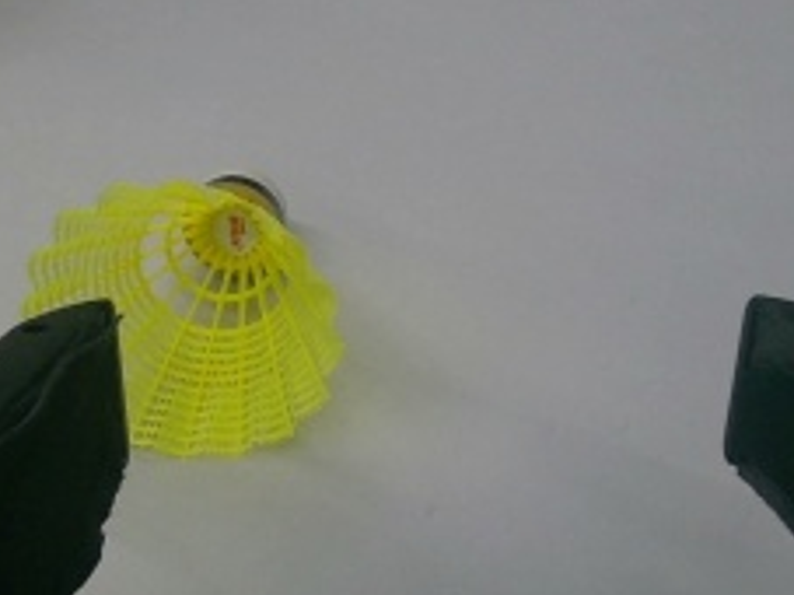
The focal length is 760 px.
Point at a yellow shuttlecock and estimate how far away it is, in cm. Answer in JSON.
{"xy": [180, 250], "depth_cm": 19.5}
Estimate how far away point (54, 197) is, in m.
0.249
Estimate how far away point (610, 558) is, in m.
0.145
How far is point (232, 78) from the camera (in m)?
0.301
